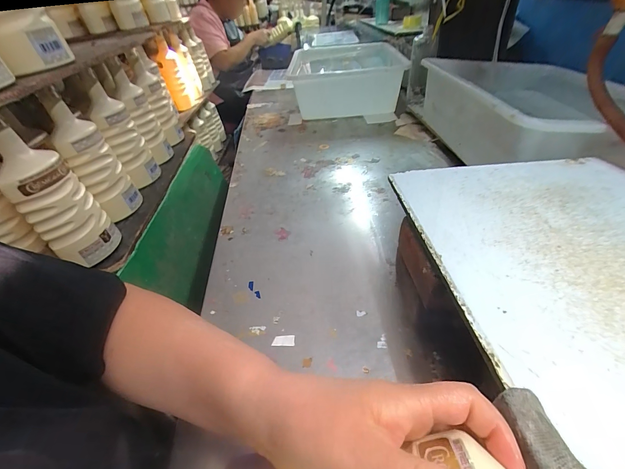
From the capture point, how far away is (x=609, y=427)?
0.619ft

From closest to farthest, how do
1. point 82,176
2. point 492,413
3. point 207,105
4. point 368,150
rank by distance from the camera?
point 492,413 → point 82,176 → point 368,150 → point 207,105

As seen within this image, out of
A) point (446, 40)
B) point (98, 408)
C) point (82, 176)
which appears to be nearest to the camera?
point (98, 408)

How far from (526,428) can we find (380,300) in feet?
0.87

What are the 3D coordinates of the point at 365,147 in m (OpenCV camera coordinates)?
(0.140, -0.231, 0.794)

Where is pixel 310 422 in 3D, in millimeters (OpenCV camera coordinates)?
(-1, 100, 160)

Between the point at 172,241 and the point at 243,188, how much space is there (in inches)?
7.56

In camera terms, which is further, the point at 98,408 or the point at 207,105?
the point at 207,105

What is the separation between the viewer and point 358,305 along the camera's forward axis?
1.389 ft

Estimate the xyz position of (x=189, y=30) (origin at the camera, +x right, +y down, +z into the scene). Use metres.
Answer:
(-0.363, -0.600, 0.884)

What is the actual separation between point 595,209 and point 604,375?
0.776 feet

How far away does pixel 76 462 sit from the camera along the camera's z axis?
0.616ft

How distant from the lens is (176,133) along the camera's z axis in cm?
81.1

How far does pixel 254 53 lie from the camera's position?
1.15 meters

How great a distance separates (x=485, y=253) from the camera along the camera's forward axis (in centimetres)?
31.9

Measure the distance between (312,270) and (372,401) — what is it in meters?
0.31

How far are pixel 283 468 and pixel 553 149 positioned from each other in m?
0.57

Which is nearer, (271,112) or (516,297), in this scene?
(516,297)

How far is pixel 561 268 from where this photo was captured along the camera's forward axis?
0.29 metres

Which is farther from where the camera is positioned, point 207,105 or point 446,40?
point 207,105

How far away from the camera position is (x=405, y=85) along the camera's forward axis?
0.99m

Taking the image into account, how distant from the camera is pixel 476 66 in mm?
730

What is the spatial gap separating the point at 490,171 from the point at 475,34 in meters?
0.76
